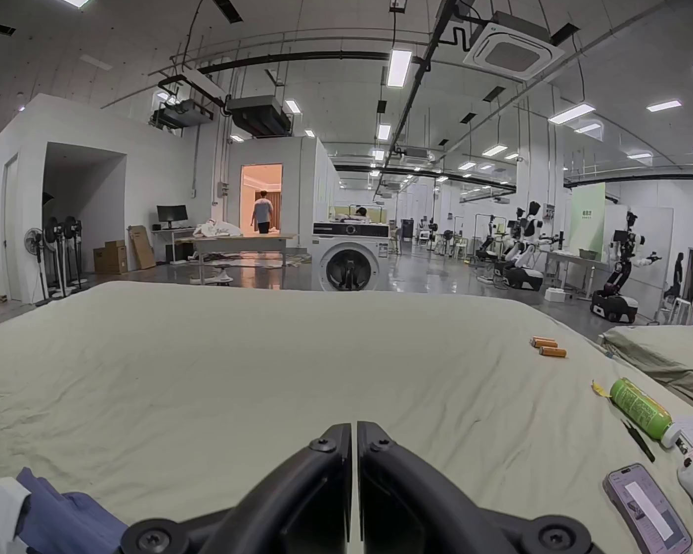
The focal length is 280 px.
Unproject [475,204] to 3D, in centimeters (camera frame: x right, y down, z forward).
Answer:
(374.7, -220.6, 753.6)

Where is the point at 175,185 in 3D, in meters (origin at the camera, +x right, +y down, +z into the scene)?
(-4.036, -2.236, 5.693)

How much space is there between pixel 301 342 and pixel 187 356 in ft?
0.814

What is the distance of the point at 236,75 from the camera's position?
5.521 m

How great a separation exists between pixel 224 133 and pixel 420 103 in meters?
6.061

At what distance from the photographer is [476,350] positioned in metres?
0.576

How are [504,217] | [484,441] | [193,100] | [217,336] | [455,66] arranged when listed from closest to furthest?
[484,441] < [217,336] < [193,100] < [455,66] < [504,217]

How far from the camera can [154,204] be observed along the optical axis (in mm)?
5117

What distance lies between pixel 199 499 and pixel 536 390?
53.7 cm

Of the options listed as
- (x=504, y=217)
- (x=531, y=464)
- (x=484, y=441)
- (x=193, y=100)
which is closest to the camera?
(x=531, y=464)

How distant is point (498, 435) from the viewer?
30.2 cm

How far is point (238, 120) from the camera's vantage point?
5380 millimetres

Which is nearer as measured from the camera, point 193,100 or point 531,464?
point 531,464

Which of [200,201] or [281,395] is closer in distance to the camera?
[281,395]

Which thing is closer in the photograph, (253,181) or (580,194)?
(580,194)

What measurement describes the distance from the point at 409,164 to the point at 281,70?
4.672 meters

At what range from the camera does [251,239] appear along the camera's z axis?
206.8cm

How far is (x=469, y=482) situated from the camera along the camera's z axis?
23.2 centimetres

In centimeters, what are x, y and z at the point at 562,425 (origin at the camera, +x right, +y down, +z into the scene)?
(32.7, 21.7, 29.8)

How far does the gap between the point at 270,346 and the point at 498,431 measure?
1.521 ft

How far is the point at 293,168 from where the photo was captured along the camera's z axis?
262.47 inches

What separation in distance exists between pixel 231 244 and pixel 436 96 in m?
8.283

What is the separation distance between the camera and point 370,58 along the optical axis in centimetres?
368.5
